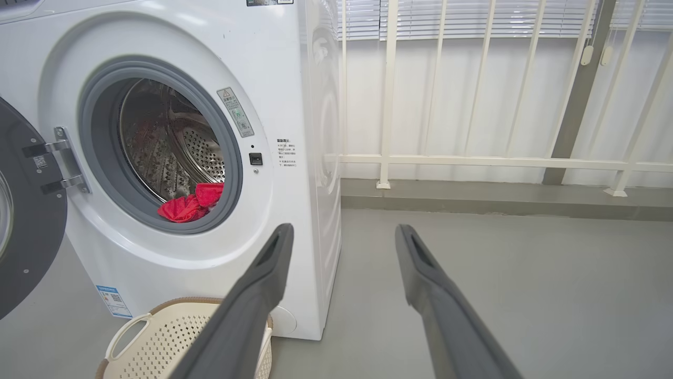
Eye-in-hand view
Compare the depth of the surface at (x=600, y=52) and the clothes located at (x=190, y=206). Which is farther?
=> the surface at (x=600, y=52)
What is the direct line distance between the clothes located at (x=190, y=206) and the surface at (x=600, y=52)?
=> approximately 1.632 metres
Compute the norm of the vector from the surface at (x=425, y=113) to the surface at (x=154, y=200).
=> approximately 1.107 metres
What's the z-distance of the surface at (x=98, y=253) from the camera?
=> approximately 0.572 metres
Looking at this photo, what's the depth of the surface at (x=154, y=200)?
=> approximately 0.580 metres
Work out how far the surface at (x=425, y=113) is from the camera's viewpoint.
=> approximately 1.197 metres
